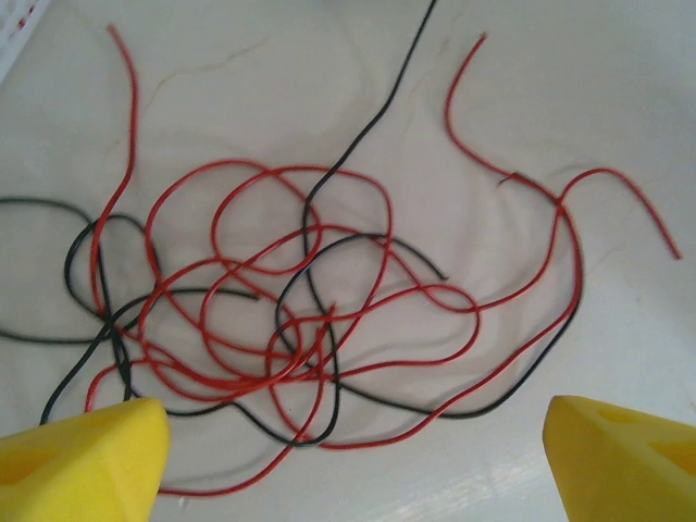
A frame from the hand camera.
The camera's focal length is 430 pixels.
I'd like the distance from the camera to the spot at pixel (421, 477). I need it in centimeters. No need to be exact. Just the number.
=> 24
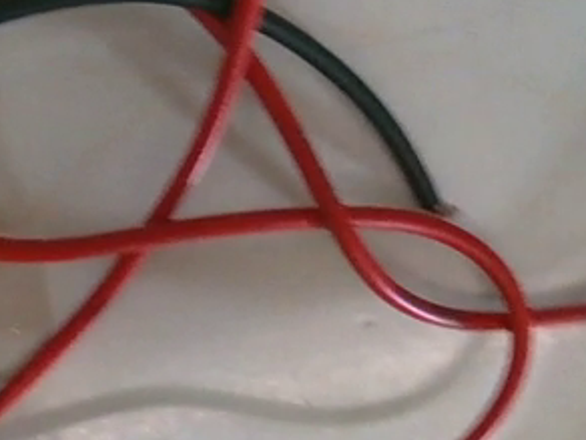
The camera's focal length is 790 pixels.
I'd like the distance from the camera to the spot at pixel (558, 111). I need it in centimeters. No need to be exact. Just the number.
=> 12
